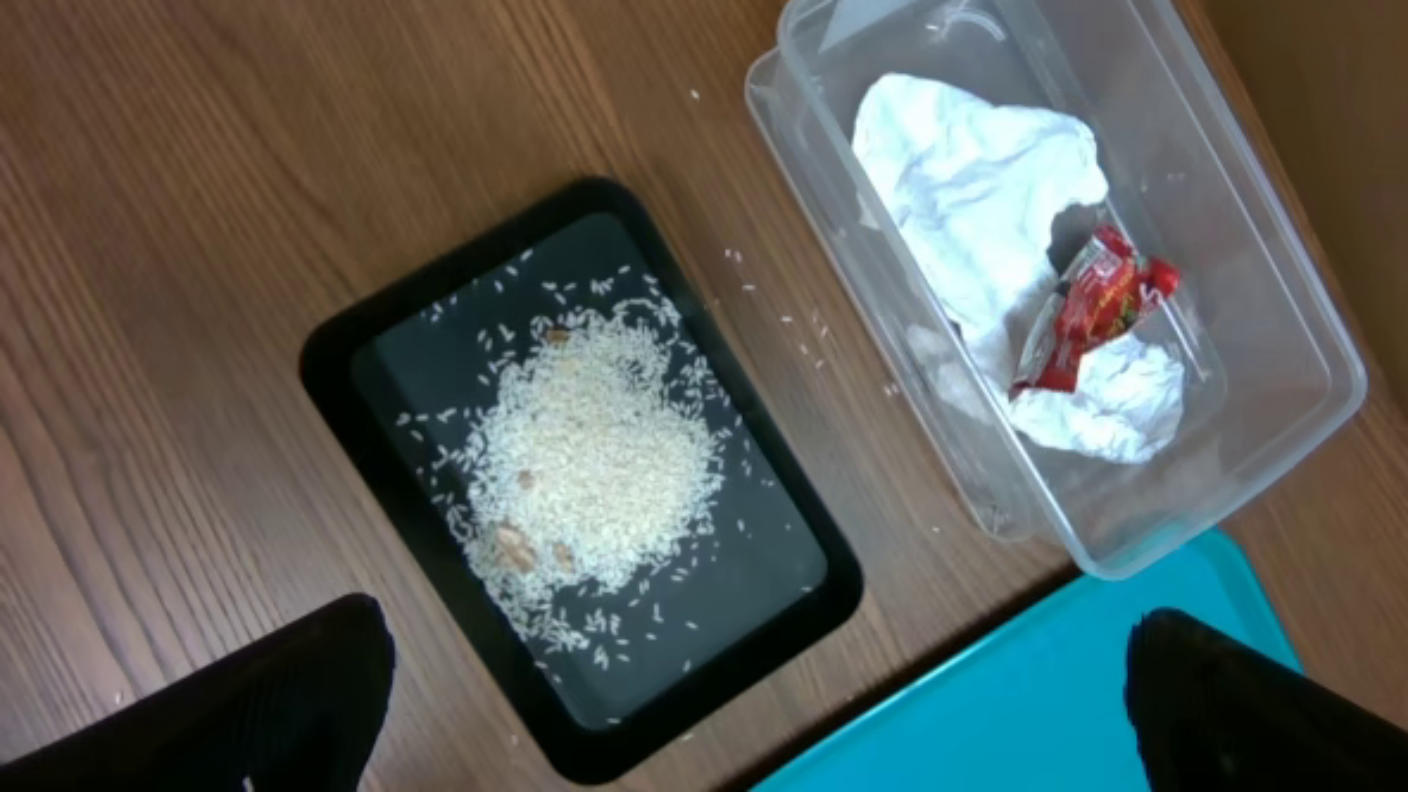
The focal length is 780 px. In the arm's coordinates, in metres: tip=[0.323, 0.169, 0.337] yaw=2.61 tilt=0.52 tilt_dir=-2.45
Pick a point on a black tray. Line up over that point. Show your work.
Black tray: at (393, 360)
Where the gripper would land: (644, 447)
Error right in the picture ≈ -0.132 m
Error up in the picture ≈ 0.047 m
Picture right, in the arm's axes = (cos(yaw), sin(yaw)) = (cos(2.61), sin(2.61)) = (-0.862, 0.507)
Picture up, in the arm's axes = (-sin(yaw), cos(yaw)) = (-0.507, -0.862)
Move = error right × picture right + error up × picture up = -0.132 × (-0.862, 0.507) + 0.047 × (-0.507, -0.862) = (0.090, -0.107) m
Target = tip + move = (0.323, 0.169) + (0.090, -0.107) = (0.413, 0.062) m
Distance to move = √(0.090² + (-0.107)²) = 0.140 m
Lined up to begin with (within 0.02 m)? 0.140 ≥ 0.02, so no
